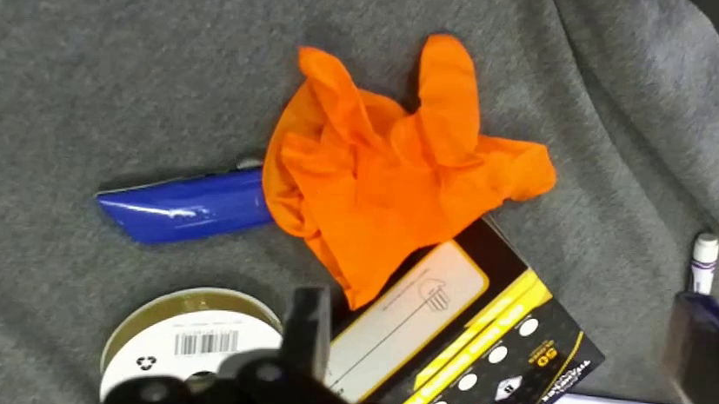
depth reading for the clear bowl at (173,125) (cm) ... no clear bowl visible
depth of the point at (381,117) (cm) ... 31
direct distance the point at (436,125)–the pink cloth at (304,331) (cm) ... not visible
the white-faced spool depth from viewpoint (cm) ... 32
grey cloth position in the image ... (4,86)
